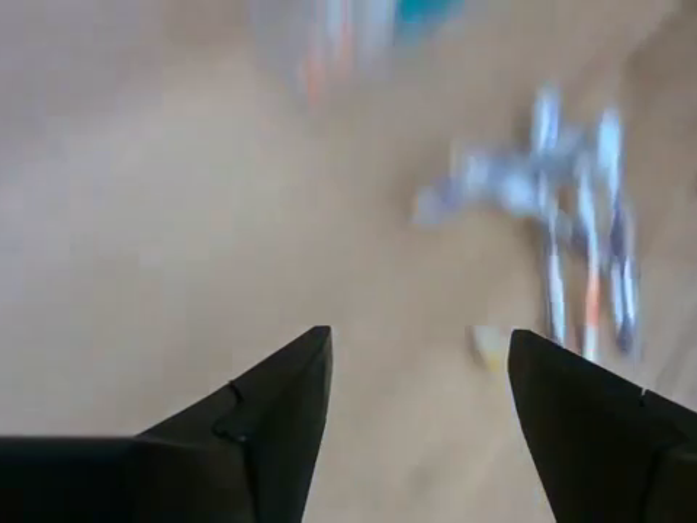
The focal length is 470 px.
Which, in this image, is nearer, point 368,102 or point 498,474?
point 368,102

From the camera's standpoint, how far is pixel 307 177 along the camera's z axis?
238 mm

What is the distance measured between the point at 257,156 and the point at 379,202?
70 mm

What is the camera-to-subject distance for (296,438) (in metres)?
0.077

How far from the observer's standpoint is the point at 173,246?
0.207 m

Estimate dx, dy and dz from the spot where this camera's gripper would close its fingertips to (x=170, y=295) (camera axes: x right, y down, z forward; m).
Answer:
(-0.092, -0.006, 0.096)

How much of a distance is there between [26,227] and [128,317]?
49 mm

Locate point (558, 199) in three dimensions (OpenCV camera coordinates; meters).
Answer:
(0.141, -0.041, 0.306)

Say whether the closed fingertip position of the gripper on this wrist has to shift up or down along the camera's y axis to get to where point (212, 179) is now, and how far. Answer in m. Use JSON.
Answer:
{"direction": "up", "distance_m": 0.057}

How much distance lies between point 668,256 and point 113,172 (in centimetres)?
43.4

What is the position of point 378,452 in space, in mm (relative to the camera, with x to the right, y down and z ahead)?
(16, 102, 250)

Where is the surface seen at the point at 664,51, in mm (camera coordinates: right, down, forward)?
(290, -193, 413)

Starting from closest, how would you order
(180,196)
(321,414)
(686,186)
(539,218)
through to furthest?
1. (321,414)
2. (180,196)
3. (539,218)
4. (686,186)

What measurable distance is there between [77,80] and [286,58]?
0.093m

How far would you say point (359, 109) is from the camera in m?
0.255

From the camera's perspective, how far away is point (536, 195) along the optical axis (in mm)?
296

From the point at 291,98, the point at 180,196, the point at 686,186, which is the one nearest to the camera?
the point at 180,196

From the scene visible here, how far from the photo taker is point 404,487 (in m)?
0.256

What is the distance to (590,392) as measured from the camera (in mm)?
71

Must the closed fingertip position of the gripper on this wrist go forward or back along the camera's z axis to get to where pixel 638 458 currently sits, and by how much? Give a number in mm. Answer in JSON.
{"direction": "back", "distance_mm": 49}

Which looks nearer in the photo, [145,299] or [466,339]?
[145,299]

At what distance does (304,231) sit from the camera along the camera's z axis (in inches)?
9.29

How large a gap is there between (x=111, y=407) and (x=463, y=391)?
188mm

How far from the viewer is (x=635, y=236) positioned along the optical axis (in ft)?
1.235

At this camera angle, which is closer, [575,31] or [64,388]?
[64,388]

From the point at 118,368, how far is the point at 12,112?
105 millimetres

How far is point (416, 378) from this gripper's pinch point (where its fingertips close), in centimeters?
16.3
